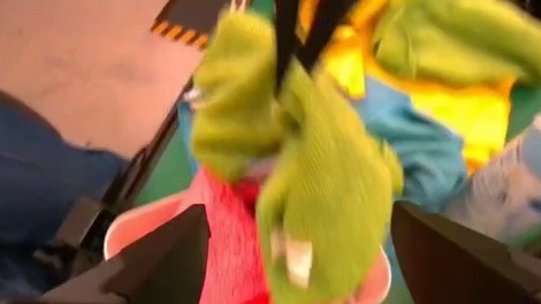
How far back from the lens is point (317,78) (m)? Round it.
0.18
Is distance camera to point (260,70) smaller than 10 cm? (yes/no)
no
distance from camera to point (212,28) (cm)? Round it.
160
